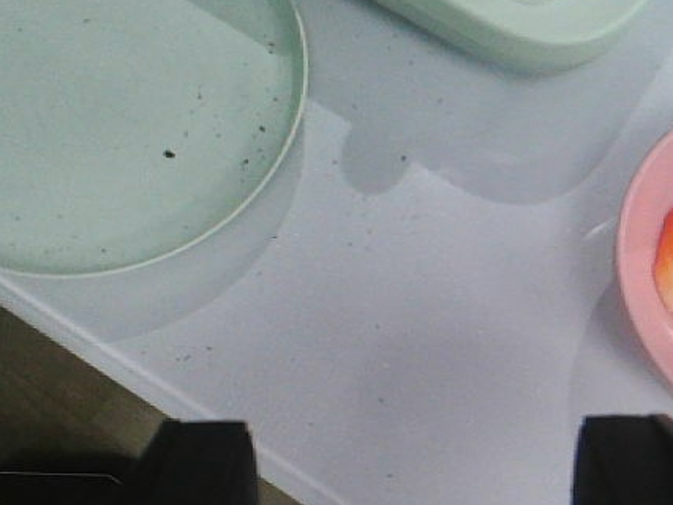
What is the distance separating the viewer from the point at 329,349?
0.319 m

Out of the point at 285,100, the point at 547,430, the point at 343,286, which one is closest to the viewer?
the point at 547,430

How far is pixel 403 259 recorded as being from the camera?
330mm

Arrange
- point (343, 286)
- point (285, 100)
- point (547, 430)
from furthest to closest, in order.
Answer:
point (285, 100)
point (343, 286)
point (547, 430)

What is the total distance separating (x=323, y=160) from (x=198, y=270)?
72 millimetres

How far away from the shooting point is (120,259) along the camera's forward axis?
329 millimetres

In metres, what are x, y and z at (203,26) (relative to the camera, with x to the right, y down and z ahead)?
(-0.060, -0.104, 0.365)

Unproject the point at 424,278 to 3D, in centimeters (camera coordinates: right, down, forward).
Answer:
(3.7, 1.1, 32.7)

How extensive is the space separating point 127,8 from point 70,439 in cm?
88.3

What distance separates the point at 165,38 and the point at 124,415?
2.822ft

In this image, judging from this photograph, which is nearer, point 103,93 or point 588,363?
point 588,363

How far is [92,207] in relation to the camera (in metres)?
0.339

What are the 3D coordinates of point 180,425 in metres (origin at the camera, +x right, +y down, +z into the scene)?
(-0.020, 0.022, 0.102)

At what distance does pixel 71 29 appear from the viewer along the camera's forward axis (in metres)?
0.368

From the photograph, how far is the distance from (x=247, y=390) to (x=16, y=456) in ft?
3.047

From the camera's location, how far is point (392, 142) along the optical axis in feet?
1.139

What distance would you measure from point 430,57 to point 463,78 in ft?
0.061

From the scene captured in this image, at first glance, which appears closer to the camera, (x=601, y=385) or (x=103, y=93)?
(x=601, y=385)

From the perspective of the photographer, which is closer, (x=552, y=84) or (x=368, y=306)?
(x=368, y=306)

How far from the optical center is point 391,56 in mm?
361

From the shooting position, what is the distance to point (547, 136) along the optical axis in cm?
34.5

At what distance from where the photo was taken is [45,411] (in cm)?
113.7

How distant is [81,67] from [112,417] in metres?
0.853
